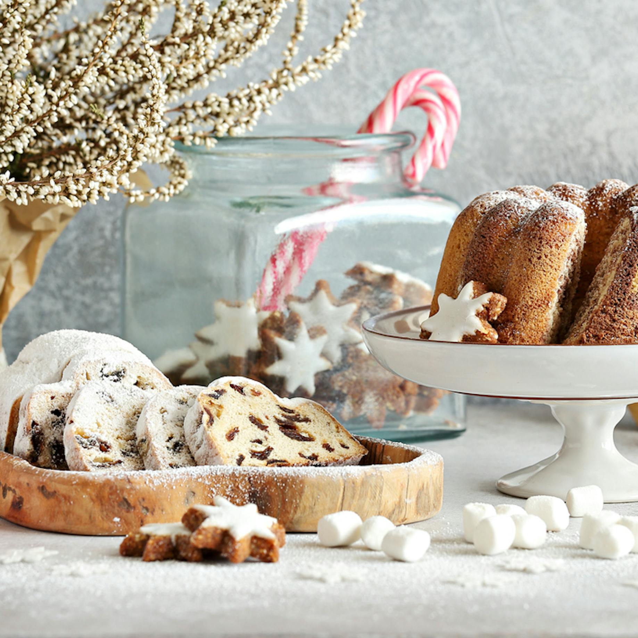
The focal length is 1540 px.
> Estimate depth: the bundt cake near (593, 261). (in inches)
33.5 in.
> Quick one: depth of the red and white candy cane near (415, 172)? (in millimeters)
1026 mm.
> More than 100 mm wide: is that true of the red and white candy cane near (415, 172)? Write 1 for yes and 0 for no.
0
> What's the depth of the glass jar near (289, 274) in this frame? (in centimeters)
95.4 cm.
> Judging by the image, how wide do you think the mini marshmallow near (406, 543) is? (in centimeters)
2.2 cm.
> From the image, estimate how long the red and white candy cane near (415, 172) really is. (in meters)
0.193 m.
